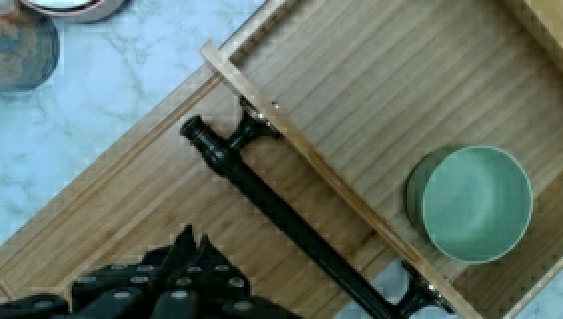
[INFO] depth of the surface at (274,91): 0.419 m
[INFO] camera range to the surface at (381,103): 0.428 m
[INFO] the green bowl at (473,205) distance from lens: 0.436 m
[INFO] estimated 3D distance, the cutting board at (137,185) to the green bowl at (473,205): 0.354 m
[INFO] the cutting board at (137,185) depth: 0.426 m
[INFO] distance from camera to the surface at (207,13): 0.427 m
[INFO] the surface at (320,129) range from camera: 0.430 m
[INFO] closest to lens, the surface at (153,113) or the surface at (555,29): The surface at (555,29)
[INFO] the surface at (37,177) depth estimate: 0.428 m
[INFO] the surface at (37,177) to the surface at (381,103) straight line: 0.366 m
